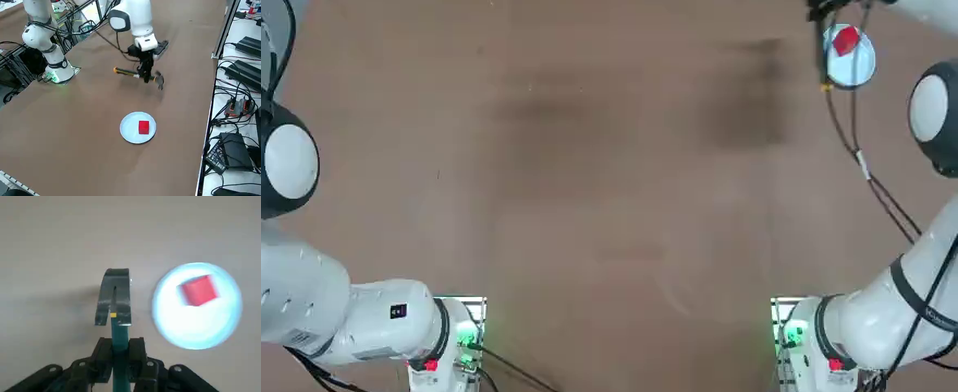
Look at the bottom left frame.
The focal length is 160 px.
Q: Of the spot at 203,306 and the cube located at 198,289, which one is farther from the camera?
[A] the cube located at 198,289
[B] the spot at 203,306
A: [B]
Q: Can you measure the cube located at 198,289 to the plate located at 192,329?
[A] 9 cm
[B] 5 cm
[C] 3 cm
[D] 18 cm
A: [A]
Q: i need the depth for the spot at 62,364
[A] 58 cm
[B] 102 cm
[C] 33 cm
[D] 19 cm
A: [C]
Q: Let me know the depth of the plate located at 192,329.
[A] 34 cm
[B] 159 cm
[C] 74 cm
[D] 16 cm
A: [A]
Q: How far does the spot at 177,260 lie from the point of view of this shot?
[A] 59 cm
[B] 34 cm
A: [B]
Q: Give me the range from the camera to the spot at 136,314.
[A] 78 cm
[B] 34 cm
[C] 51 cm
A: [B]
